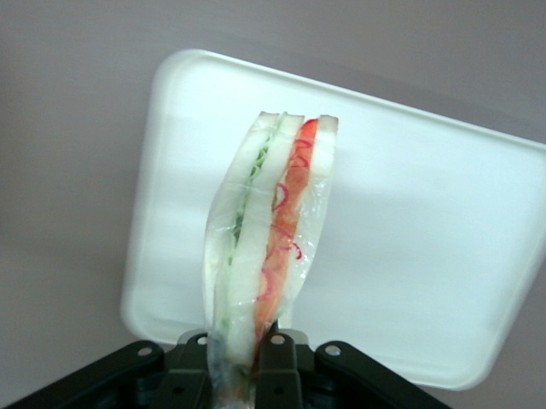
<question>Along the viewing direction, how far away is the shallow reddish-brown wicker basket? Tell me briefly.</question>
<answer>I can't find the shallow reddish-brown wicker basket in this picture.</answer>
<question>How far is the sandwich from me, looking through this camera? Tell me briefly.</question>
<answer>Seen from the camera, the sandwich lies at a depth of 129 millimeters.</answer>
